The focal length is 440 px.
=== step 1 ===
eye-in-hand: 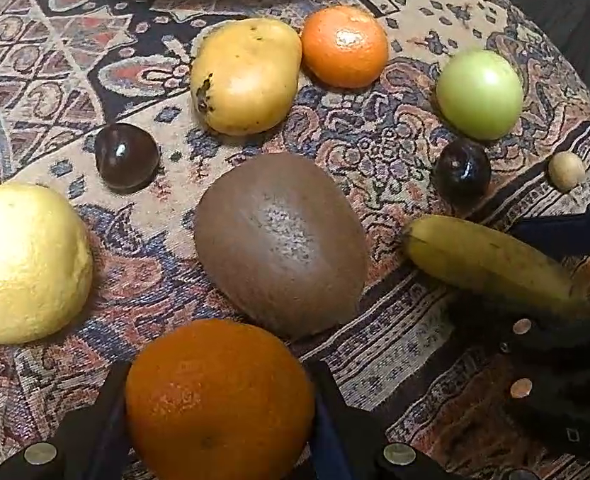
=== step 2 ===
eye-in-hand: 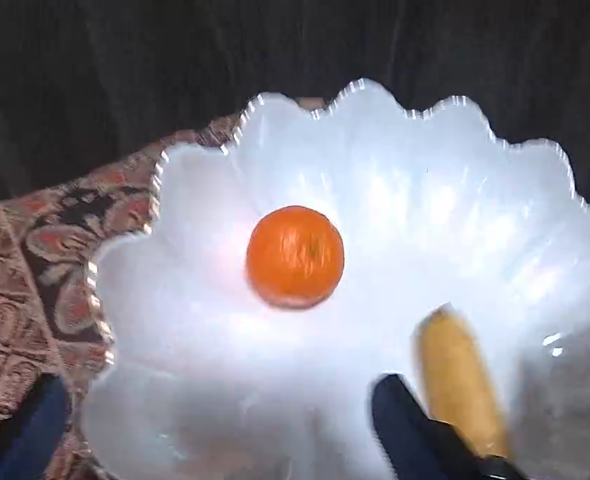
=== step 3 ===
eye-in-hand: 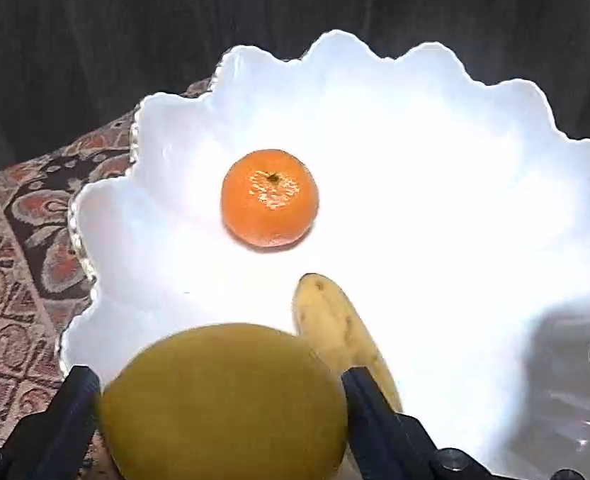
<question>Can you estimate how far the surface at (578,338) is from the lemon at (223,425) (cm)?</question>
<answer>19.3 cm</answer>
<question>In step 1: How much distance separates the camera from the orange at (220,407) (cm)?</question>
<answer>8.7 cm</answer>
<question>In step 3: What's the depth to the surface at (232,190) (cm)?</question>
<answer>19.7 cm</answer>
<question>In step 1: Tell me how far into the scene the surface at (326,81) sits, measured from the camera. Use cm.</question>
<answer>21.0 cm</answer>
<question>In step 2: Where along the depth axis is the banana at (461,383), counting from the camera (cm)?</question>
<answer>18.4 cm</answer>
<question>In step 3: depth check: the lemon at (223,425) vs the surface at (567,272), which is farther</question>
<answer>the surface at (567,272)</answer>
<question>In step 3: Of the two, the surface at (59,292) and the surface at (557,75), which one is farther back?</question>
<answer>the surface at (557,75)</answer>
